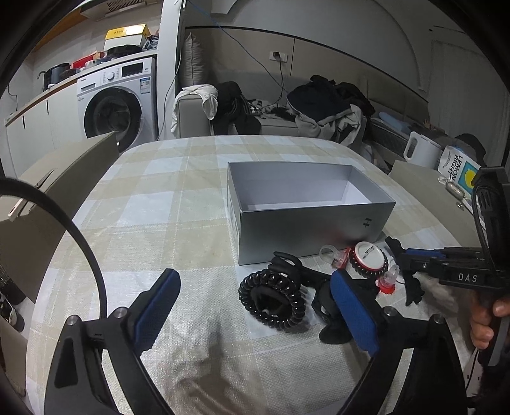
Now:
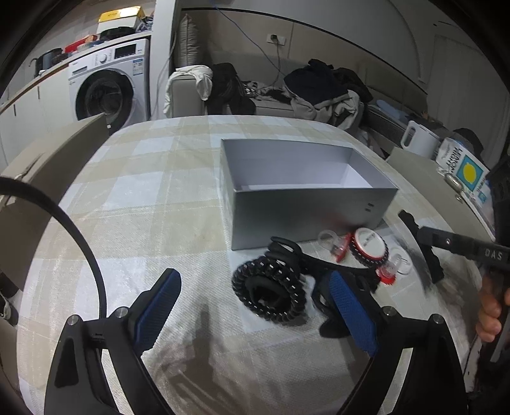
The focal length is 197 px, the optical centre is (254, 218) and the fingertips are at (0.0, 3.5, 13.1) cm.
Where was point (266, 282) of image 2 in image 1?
[268, 291]
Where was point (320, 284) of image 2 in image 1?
[319, 295]
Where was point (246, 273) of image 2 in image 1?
[251, 283]
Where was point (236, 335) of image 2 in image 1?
[243, 340]
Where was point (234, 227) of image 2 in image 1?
[241, 243]
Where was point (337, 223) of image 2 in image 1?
[337, 238]
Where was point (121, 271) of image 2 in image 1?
[136, 282]
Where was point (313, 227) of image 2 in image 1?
[315, 242]
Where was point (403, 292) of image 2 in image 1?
[402, 301]
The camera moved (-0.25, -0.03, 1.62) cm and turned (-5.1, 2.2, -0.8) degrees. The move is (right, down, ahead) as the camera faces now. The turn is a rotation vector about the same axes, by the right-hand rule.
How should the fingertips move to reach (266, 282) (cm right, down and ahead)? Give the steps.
Same point in image 1: (268, 291)
Lens distortion: too large to triangulate
Depth by eye ≈ 10.9 cm
Right of the camera ≈ 0.7 cm
Down from the camera ≈ 3.7 cm
Offset = (right, down, depth) − fingertips = (0.7, 3.7, 10.9) − (0.0, 3.5, 13.1) = (0.7, 0.2, -2.2) cm
Between the fingers? yes
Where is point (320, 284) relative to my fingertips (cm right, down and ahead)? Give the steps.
Same point in image 1: (319, 295)
Lens distortion: too large to triangulate
Depth by eye ≈ 13.4 cm
Right of the camera ≈ 4.8 cm
Down from the camera ≈ 4.9 cm
Offset = (right, down, depth) − fingertips = (4.8, 4.9, 13.4) − (0.0, 3.5, 13.1) = (4.8, 1.4, 0.3) cm
Between the fingers? maybe
